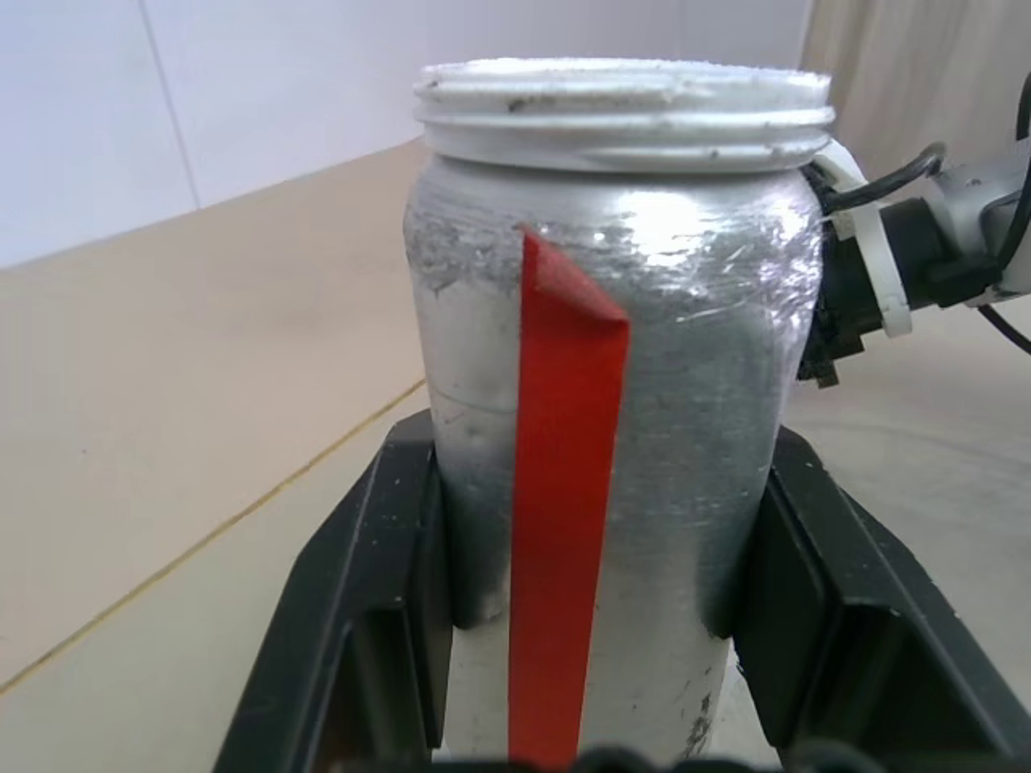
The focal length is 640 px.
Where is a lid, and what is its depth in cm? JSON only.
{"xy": [545, 113], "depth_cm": 5.5}
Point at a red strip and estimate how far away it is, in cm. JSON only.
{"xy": [545, 636], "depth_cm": 7.0}
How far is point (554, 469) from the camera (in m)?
0.061
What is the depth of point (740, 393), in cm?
6.1
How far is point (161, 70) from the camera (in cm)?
56.1
